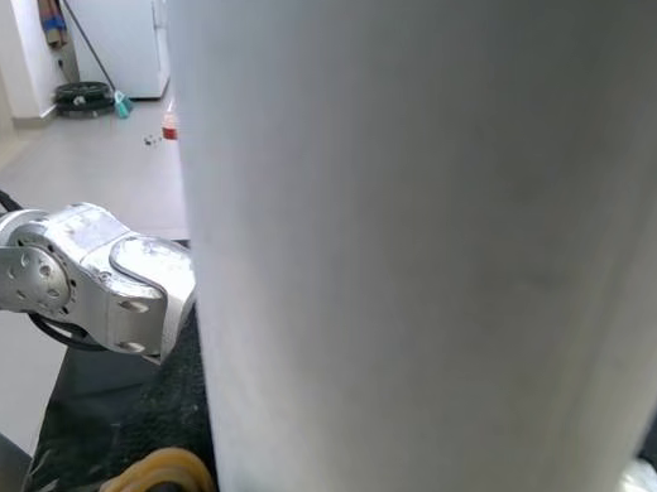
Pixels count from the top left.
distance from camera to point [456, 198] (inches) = 1.8
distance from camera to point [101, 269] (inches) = 9.4
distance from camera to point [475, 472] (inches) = 2.3
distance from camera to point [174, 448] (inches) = 2.6
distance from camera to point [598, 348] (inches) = 2.1
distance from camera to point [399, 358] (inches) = 2.1
